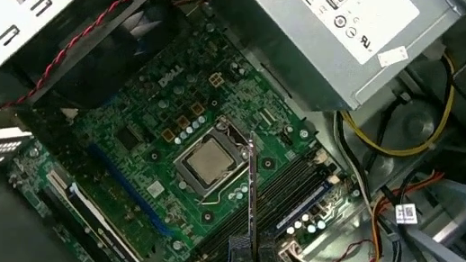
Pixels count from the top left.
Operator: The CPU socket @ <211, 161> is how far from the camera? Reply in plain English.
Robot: The distance between the camera and the CPU socket @ <211, 161> comes out to 32.7 centimeters.
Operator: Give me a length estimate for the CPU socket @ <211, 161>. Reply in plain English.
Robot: Measured along its longest side, the CPU socket @ <211, 161> is about 6.5 centimeters.
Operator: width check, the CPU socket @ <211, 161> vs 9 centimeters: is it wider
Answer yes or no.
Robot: No
